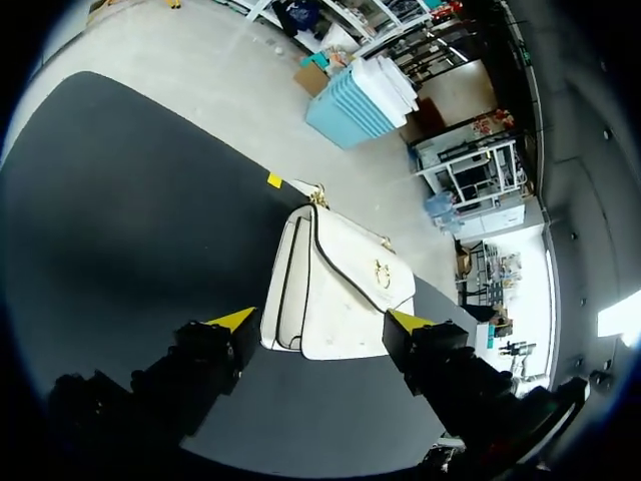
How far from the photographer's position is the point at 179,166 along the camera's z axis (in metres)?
0.155

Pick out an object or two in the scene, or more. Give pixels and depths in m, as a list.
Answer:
- bag [336,286]: 0.167 m

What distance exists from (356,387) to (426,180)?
427.7cm

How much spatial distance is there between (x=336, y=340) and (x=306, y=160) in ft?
4.799

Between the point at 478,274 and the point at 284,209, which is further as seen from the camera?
the point at 478,274

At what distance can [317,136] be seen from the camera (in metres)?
1.617

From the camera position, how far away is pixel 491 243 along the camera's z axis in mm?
4547

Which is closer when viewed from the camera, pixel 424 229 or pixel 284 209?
pixel 284 209

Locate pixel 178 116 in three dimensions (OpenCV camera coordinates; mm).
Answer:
(-145, -125, 154)

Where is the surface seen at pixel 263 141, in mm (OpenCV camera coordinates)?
(-358, -613, 1217)

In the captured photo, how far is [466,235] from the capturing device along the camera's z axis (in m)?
4.595

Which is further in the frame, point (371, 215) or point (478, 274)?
point (478, 274)

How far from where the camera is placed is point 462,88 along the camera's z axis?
11.004ft

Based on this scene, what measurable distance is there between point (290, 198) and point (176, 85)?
133.4 centimetres

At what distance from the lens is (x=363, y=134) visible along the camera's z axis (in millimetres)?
1531

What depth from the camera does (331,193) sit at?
1.571 meters

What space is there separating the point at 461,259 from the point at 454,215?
2.359 metres

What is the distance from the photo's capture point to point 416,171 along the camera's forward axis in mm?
3257
